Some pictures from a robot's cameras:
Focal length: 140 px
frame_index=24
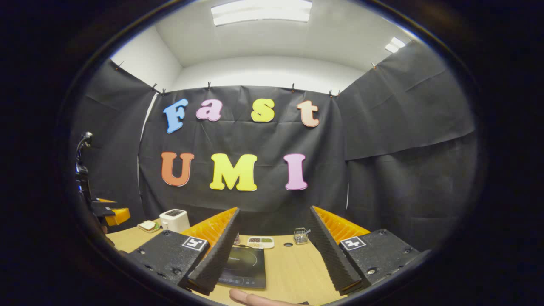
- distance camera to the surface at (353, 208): 0.821m
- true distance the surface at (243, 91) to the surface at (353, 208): 1.497m
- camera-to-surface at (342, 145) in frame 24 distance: 1.027m
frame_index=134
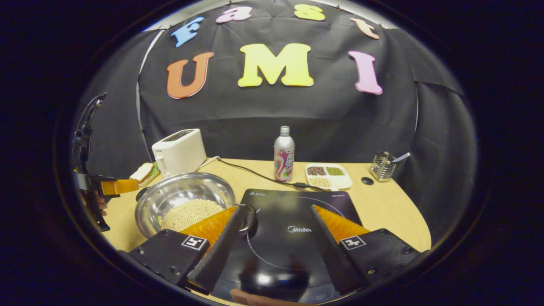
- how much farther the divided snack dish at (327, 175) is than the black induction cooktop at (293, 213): 0.188m
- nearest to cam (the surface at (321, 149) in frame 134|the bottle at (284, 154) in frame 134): the bottle at (284, 154) in frame 134
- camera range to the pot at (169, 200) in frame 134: 0.302m
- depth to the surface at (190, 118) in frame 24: 1.010m
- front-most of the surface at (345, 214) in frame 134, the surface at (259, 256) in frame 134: the surface at (259, 256) in frame 134
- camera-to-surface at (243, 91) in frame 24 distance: 1.147m
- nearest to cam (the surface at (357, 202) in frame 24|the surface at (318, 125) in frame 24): the surface at (357, 202) in frame 24
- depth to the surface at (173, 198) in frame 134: 0.312m
